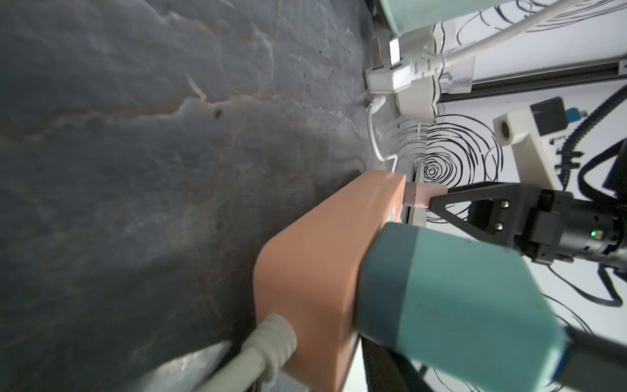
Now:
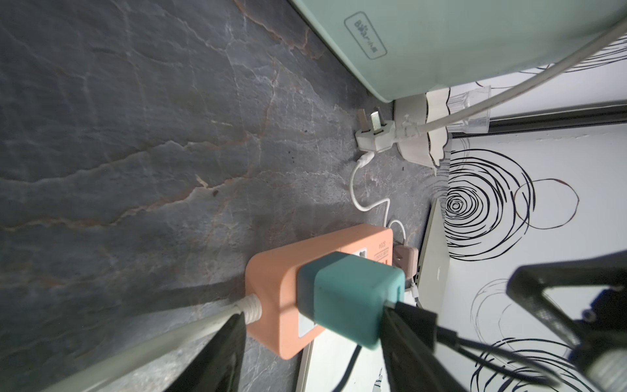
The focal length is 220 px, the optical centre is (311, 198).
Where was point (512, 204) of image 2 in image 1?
[483, 166]
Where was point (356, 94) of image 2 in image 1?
[364, 21]
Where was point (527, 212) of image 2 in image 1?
[496, 173]
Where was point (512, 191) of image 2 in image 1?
[483, 154]
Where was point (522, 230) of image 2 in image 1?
hidden
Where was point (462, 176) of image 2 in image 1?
[438, 142]
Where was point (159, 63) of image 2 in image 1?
out of view
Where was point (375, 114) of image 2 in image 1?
[394, 42]
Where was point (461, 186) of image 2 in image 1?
[437, 152]
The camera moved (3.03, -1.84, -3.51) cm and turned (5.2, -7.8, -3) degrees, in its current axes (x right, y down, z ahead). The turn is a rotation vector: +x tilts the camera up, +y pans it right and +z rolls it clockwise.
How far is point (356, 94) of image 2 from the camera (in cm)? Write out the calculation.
Match in image 1: (364, 21)
Lens distortion: small, but non-square pixels can throw off triangulation
Estimated depth ≈ 21.6 cm
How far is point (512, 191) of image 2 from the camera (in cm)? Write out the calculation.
Match in image 1: (483, 154)
Lens distortion: small
With the camera's turn undone = (483, 154) rotated by (-5.2, 7.8, 3) degrees = (536, 181)
Disparity in x = 536 - 512 = 24 px
Pixels from centre = 536 - 311 = 225 px
Depth = (focal length * move right - pixels from centre * move ahead) / disparity = (220 * 3.03 - 225 * (-3.51)) / 24 = (666.6 - (-789.75)) / 24 = 1456.35 / 24 = 60.7 cm
